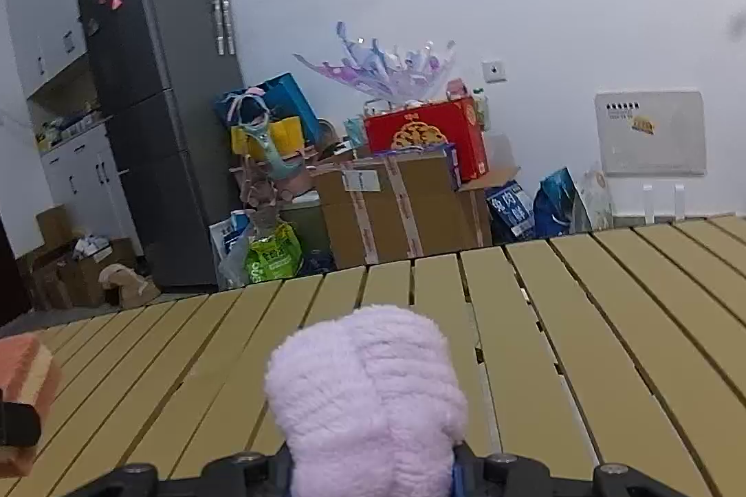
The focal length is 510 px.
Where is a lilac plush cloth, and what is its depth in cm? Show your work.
Location: (368, 403)
Endpoints: (288, 443), (463, 436)
Apparent span = sqrt((463 - 288)^2 + (443 - 436)^2) = 175 px
True span ≈ 4.1 cm
Distance from the camera = focal length * true span / apparent span = 510 * 4.1 / 175 = 11.9 cm
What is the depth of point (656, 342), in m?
0.370
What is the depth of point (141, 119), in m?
2.099
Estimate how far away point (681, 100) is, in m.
1.587
